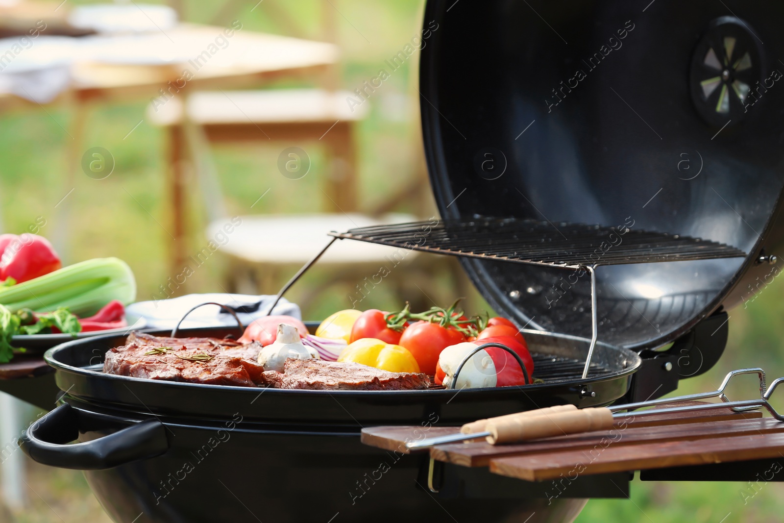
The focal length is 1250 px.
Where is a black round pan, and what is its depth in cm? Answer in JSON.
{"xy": [336, 402], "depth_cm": 118.7}
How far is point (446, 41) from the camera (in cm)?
166.2
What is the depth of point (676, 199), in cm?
156.3
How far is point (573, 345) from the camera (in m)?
1.533
